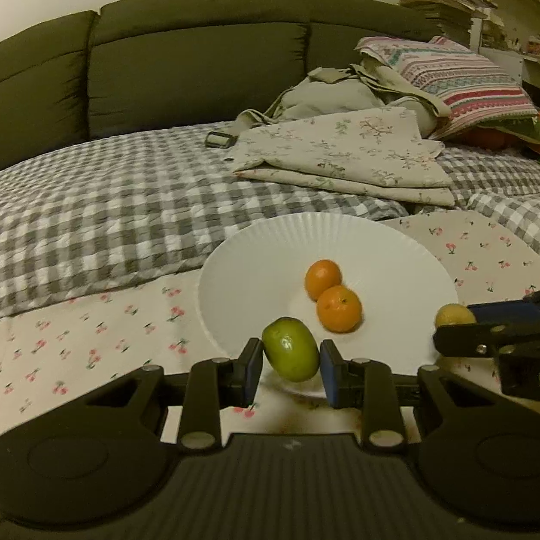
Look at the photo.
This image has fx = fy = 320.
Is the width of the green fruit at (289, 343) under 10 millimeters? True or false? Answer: false
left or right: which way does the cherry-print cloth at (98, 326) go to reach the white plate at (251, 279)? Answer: right
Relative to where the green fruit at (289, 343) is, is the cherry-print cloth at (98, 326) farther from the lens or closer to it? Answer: farther
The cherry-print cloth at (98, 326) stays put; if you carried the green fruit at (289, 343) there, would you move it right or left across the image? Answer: left
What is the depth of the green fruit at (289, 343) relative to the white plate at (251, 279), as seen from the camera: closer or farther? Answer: closer
